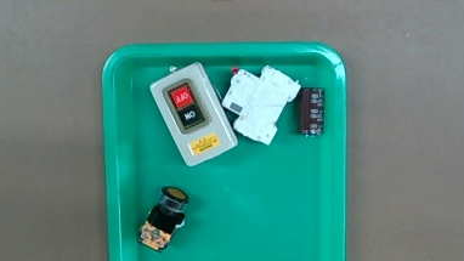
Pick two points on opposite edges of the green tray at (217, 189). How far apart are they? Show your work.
Actual size ≈ 26.4 cm
Opposite edges: (106, 189), (345, 189)
Size in pixels = 345 − 106 = 239 px
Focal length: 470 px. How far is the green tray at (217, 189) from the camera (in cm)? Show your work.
Depth = focal length × actual size / size in pixels = 470 × 26.4 / 239 = 51.9 cm
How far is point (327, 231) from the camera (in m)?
0.543
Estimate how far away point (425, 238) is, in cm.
55.4
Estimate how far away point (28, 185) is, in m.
0.547
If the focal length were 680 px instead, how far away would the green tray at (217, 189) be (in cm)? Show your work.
Depth = focal length × actual size / size in pixels = 680 × 26.4 / 239 = 75.1 cm
